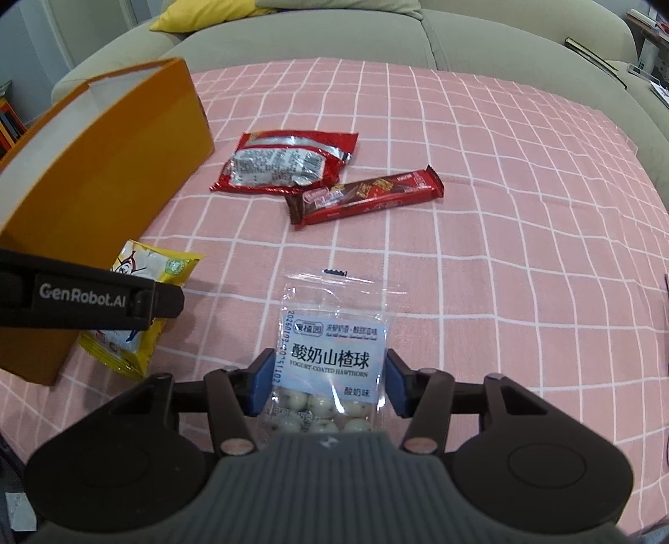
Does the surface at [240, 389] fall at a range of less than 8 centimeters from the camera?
No
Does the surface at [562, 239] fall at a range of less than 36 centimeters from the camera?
Yes
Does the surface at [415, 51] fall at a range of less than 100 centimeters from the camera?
Yes
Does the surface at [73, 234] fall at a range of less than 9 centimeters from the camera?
No
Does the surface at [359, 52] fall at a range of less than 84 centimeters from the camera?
Yes
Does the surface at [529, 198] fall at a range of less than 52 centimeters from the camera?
Yes
